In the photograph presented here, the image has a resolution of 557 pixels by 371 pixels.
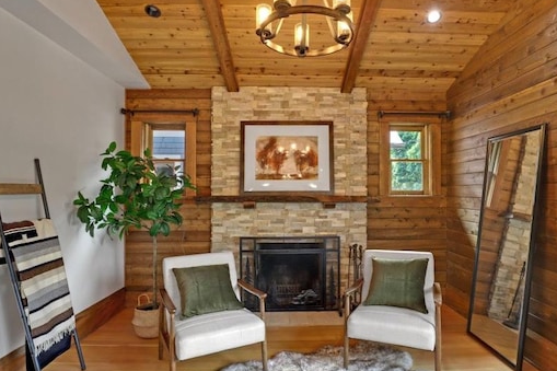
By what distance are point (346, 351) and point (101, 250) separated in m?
2.80

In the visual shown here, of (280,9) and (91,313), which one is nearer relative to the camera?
(280,9)

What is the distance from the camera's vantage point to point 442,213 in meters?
4.27

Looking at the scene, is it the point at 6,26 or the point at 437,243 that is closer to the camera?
the point at 6,26

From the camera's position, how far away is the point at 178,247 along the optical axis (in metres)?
4.32

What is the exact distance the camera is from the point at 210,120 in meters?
4.32

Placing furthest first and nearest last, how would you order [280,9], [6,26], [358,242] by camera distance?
[358,242], [6,26], [280,9]

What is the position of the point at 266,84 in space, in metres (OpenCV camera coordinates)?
(-0.14, -1.24, 4.25)

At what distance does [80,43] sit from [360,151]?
308cm

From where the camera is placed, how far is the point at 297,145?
4.22m

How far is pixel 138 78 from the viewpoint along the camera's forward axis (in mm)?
4033

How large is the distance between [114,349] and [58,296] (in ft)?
2.71

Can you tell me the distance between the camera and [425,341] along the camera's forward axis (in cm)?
242

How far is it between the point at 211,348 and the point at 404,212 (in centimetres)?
289

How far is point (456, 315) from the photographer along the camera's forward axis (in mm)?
3768

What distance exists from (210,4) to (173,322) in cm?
260

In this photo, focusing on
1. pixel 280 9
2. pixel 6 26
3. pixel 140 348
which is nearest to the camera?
pixel 280 9

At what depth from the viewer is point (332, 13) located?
1.78 metres

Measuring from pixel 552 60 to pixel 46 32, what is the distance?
407cm

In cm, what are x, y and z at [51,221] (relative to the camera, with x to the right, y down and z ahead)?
(-182, 29, 287)

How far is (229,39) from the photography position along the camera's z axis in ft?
11.9

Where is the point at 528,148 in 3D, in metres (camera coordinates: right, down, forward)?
(2.11, -0.31, 2.78)

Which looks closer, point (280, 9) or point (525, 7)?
point (280, 9)
